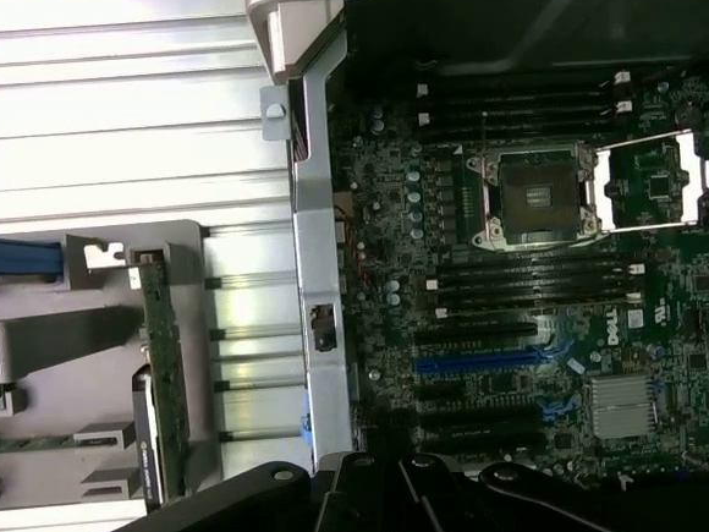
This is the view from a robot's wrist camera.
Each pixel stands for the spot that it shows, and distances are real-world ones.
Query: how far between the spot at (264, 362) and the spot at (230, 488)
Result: The direct distance between the spot at (264, 362) and the spot at (230, 488) works out to 28cm.
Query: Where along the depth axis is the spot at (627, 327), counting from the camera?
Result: From where the picture was taken, the spot at (627, 327) is about 36cm away.
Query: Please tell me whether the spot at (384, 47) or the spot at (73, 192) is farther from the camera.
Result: Of the spot at (384, 47) and the spot at (73, 192), the one with the larger depth is the spot at (73, 192).
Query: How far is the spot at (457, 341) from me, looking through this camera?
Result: From where the picture was taken, the spot at (457, 341) is about 35cm away.
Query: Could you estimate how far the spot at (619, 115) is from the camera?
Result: The depth at the spot at (619, 115) is 34cm.
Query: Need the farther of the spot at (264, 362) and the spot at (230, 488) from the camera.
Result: Of the spot at (264, 362) and the spot at (230, 488), the more remote from the camera is the spot at (264, 362).
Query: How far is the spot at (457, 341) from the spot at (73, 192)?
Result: The segment joining the spot at (457, 341) and the spot at (73, 192) has a length of 31cm.
